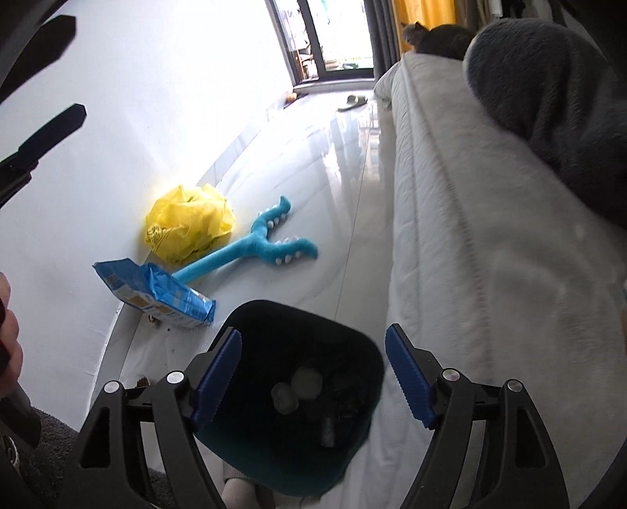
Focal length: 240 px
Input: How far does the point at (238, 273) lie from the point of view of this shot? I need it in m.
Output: Looks like 0.73 m.
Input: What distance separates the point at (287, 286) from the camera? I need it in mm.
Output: I'd say 661 mm.
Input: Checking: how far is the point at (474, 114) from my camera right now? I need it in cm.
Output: Maybe 22 cm.
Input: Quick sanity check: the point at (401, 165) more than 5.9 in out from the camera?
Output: yes
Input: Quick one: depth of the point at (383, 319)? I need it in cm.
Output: 55 cm from the camera.
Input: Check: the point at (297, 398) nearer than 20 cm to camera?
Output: no
